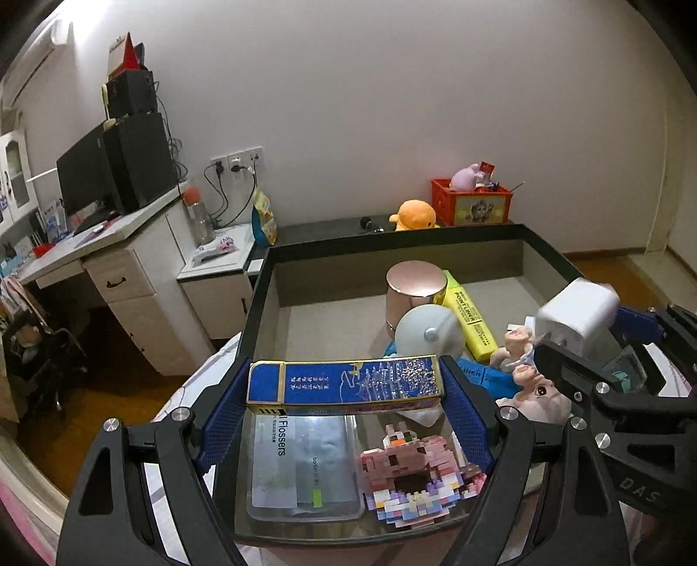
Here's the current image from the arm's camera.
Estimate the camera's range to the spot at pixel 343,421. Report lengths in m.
0.134
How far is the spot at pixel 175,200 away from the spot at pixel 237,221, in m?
0.320
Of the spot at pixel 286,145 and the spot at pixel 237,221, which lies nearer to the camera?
spot at pixel 286,145
